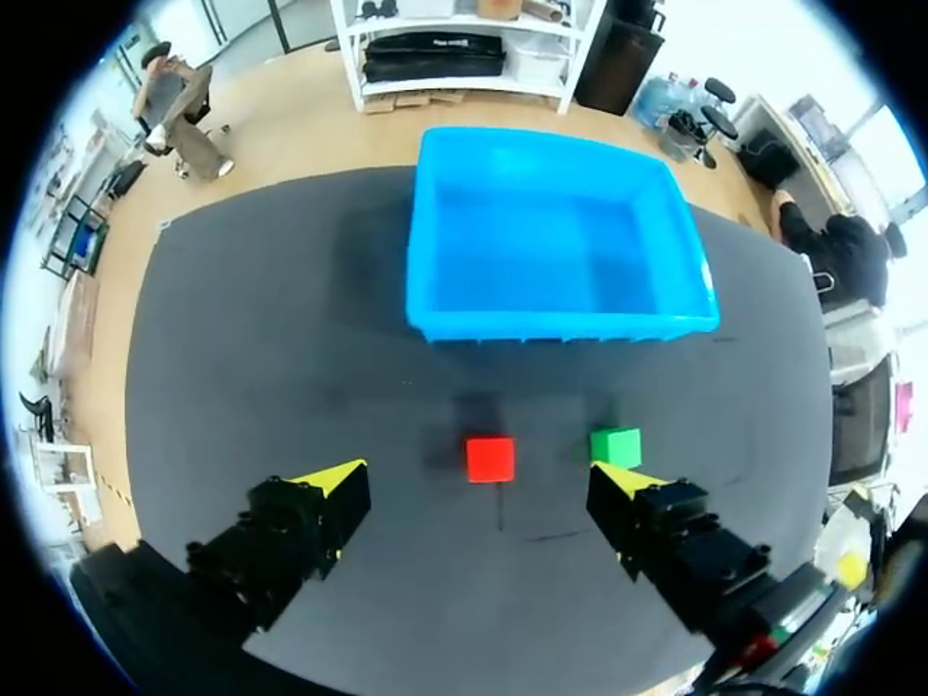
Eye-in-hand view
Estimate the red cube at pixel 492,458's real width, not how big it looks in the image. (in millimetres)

Around 33 mm across.

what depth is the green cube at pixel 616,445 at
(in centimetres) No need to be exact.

Estimated at 20 cm.

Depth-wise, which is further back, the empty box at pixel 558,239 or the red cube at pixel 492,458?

The farther one is the empty box.

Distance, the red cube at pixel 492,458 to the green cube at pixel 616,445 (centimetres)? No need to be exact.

Somewhere around 9 cm.

